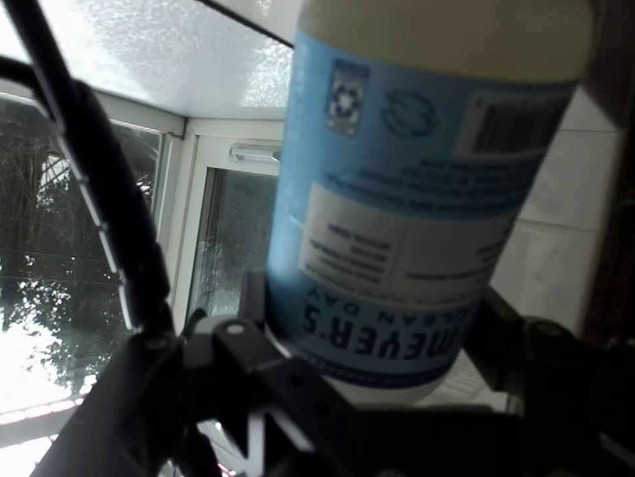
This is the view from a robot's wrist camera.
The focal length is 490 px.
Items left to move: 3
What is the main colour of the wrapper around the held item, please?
Light blue
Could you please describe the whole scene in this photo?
A dark gripper is holding a bottle upside down, close to the camera. Behind it are white-framed windows with trees outside, along with some pale tiles. A black cable runs down the left side of the view.
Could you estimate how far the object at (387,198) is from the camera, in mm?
100 millimeters.
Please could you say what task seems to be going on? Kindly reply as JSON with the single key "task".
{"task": "holding a bottle in the gripper"}
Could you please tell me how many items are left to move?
3 items
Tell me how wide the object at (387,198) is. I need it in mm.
55 millimeters or so.
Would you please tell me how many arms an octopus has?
An octopus has eight arms.
